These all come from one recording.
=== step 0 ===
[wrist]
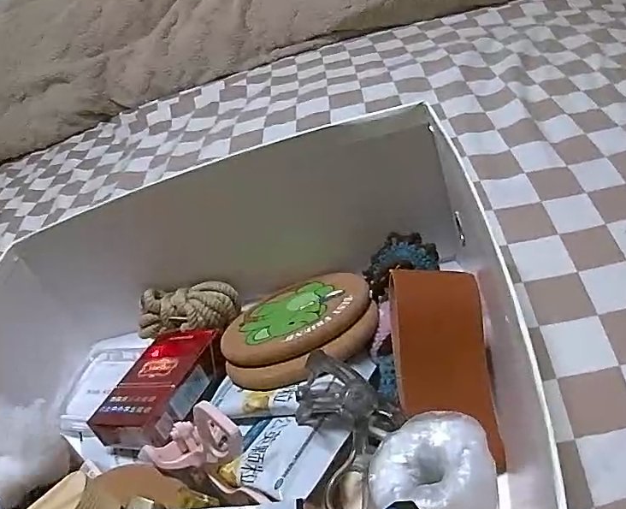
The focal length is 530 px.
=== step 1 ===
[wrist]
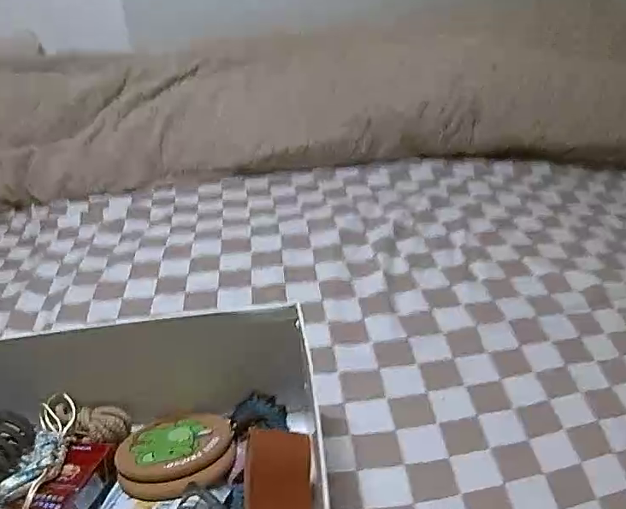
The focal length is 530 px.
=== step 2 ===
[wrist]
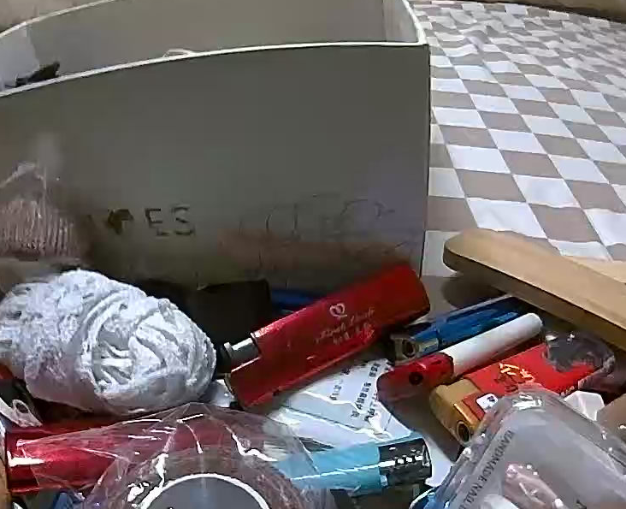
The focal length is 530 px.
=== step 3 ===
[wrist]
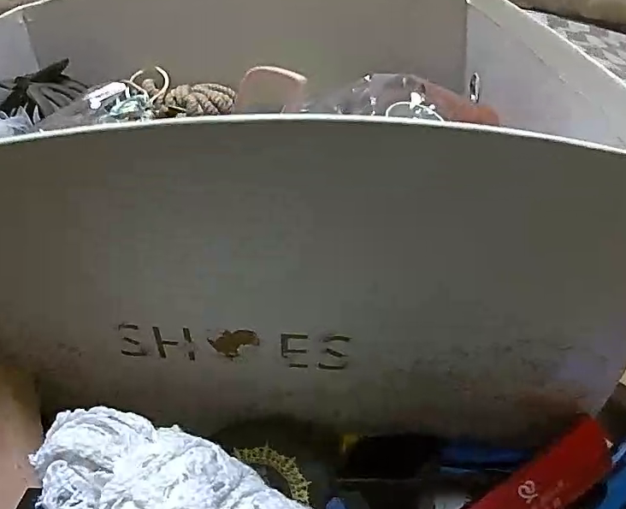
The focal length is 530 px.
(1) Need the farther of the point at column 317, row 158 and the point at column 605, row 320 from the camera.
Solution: That's the point at column 605, row 320.
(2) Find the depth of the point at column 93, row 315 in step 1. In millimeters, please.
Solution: I'd say 571mm.
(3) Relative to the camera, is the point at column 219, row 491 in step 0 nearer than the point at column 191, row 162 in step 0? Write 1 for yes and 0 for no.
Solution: 1
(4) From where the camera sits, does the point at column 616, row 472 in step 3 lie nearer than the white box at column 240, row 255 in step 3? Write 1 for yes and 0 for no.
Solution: 0
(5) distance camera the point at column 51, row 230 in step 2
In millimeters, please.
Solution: The point at column 51, row 230 in step 2 sits about 171mm away.
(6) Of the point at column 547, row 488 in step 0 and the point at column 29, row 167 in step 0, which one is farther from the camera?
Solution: The point at column 29, row 167 in step 0 is further.
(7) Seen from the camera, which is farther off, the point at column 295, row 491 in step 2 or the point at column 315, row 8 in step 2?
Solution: Probably the point at column 315, row 8 in step 2.
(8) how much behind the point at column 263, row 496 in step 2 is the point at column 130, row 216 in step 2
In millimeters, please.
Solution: Around 98mm, I think.
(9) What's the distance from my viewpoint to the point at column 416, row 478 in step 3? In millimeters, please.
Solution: Roughly 126mm from the viewpoint.
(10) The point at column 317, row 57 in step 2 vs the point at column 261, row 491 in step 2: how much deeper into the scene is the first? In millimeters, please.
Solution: by 59mm
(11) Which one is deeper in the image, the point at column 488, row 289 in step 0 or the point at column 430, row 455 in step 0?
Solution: That would be the point at column 488, row 289 in step 0.
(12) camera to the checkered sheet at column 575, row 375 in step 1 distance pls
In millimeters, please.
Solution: It's roughly 471mm from the lens.
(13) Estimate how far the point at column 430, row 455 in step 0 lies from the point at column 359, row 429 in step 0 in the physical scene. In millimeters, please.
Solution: About 77mm apart.
